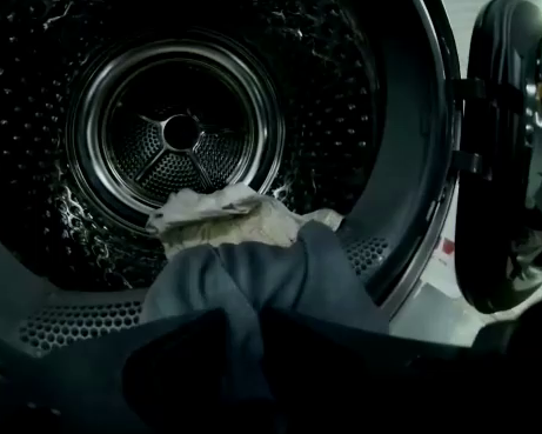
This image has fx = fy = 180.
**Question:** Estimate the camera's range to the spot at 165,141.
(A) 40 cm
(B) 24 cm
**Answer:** (A) 40 cm

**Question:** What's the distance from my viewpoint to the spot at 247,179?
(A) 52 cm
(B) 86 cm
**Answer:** (A) 52 cm

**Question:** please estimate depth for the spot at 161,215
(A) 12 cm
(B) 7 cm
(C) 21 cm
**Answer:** (C) 21 cm

